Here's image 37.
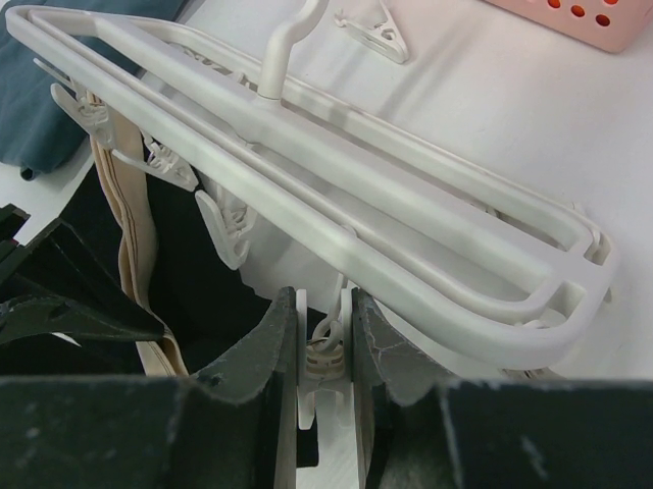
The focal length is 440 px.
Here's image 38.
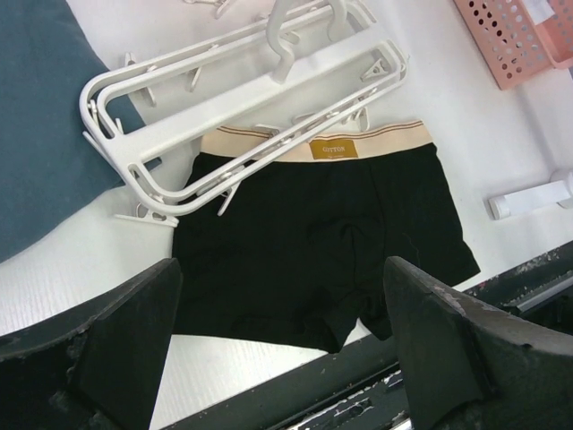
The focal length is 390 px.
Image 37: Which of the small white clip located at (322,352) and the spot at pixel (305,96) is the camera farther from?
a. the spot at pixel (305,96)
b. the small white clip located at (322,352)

a.

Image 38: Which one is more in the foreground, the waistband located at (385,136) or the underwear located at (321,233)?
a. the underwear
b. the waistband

a.

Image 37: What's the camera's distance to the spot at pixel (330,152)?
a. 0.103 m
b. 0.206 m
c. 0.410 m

b.

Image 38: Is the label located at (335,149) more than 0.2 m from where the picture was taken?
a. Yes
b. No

a.

